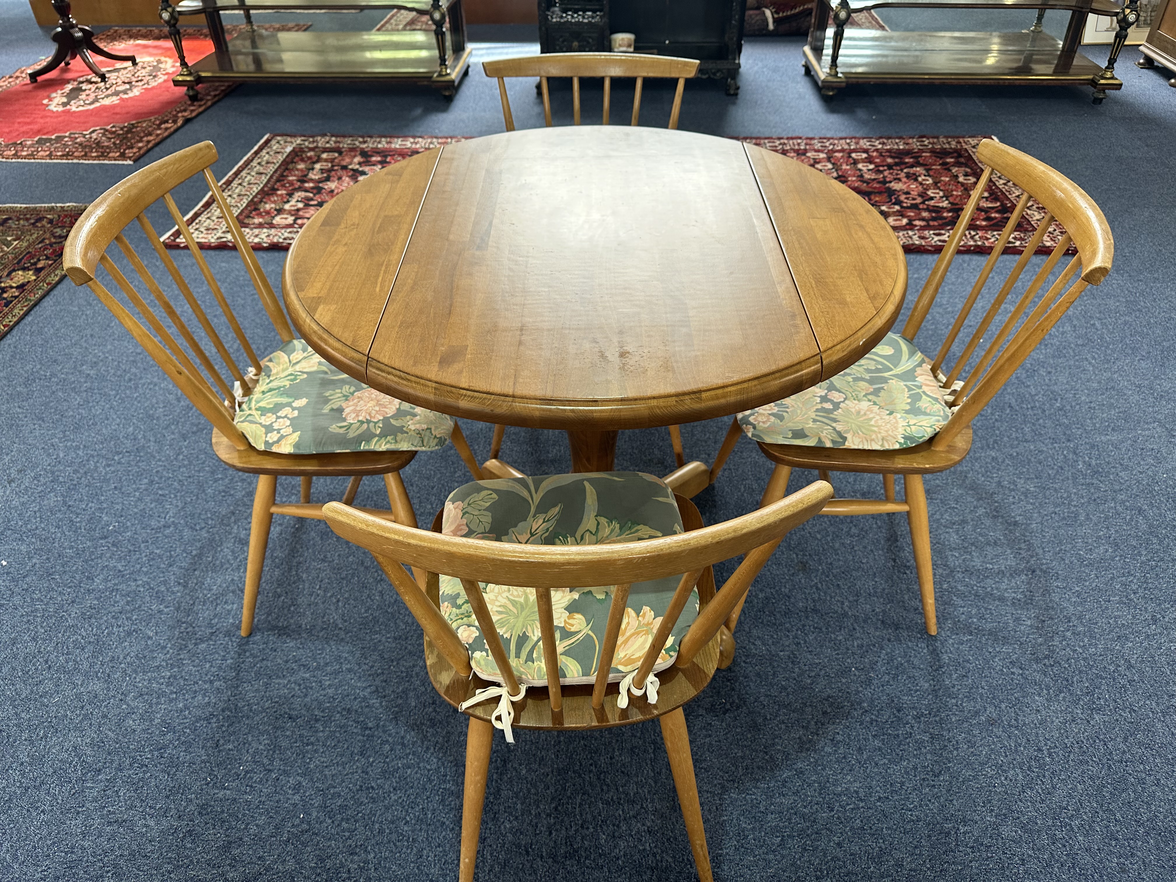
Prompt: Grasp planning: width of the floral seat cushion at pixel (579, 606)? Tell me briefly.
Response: About 0.38 m across.

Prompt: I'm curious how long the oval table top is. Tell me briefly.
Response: Roughly 0.94 m.

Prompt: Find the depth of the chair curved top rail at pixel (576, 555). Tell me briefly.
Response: It's about 0.93 m away.

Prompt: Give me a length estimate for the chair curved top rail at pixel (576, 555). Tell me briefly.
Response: My estimate is 0.49 m.

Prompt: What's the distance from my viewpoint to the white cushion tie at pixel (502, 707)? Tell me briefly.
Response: The white cushion tie at pixel (502, 707) sits about 1.19 m away.

